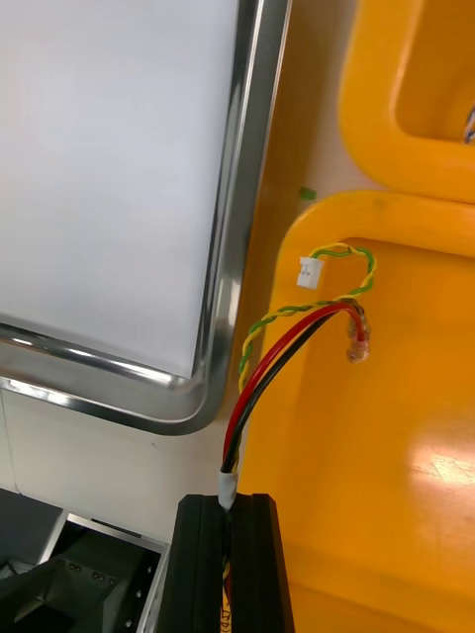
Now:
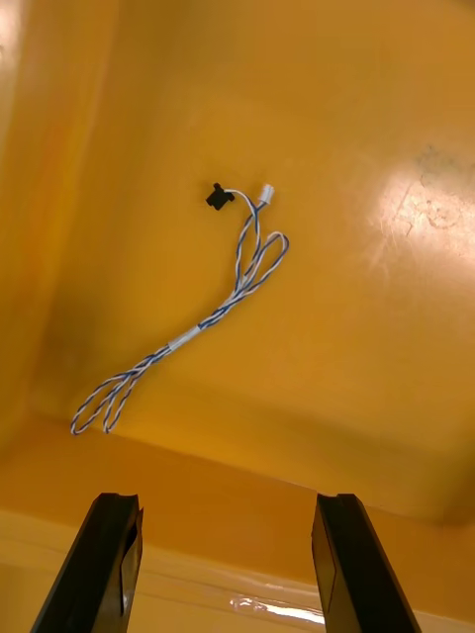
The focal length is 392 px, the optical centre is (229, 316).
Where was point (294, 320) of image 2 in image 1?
out of view
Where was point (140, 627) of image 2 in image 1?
out of view
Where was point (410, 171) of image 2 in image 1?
out of view
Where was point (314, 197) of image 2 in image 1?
out of view
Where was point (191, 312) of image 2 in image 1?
out of view
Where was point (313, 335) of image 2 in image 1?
out of view
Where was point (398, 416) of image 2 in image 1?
out of view
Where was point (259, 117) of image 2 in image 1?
out of view
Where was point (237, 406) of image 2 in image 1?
out of view
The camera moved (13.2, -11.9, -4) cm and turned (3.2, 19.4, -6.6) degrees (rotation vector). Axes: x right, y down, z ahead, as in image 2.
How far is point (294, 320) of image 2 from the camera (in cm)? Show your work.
In image 1: out of view, so can't triangulate
Depth by eye ~ 21.4 cm
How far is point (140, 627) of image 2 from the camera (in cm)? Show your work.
In image 1: out of view, so can't triangulate
Depth by eye ~ 28.6 cm
